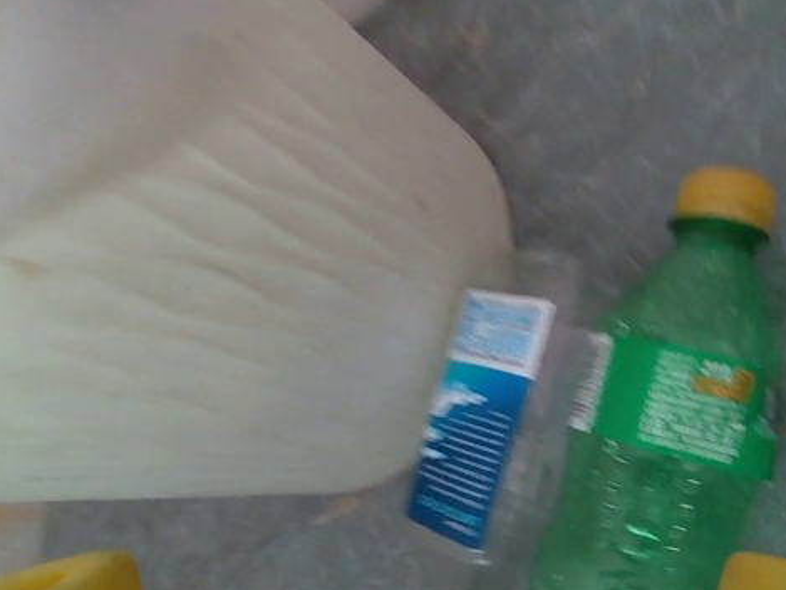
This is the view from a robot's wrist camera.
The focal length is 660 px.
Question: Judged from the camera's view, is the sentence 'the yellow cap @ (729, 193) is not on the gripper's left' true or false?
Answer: True.

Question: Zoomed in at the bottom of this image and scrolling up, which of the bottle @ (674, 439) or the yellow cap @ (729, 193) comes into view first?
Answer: The bottle.

